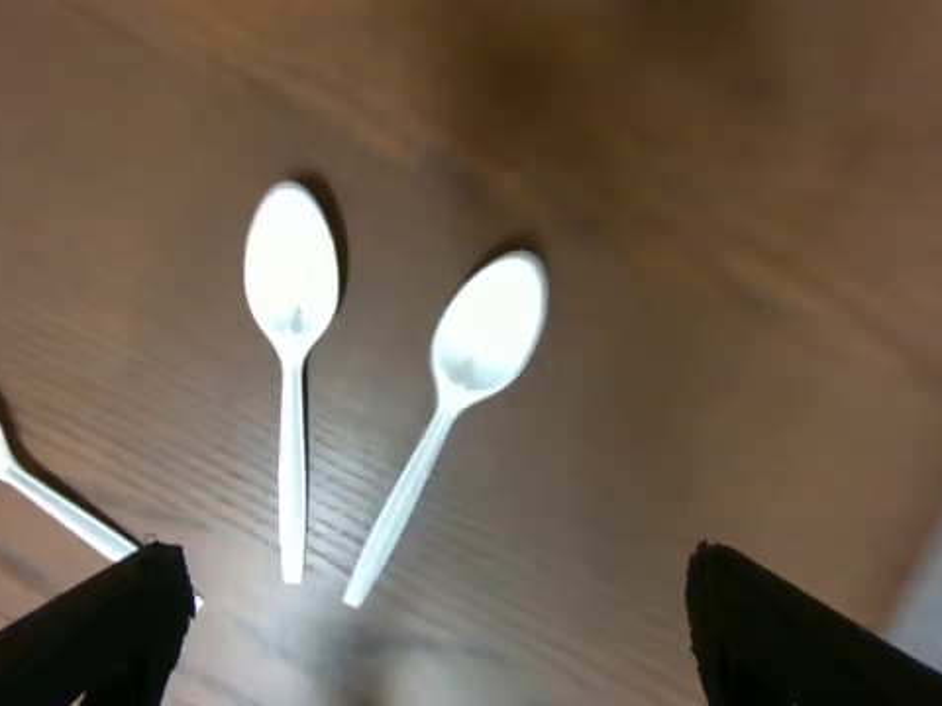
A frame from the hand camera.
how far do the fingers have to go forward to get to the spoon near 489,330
6.3 inches in the pointing direction.
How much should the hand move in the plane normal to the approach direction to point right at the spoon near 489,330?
Go 0.9 inches to the right and 1.2 inches down.
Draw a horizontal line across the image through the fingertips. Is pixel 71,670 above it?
No.
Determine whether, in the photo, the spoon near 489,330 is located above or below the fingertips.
In the photo, the spoon near 489,330 is above the fingertips.
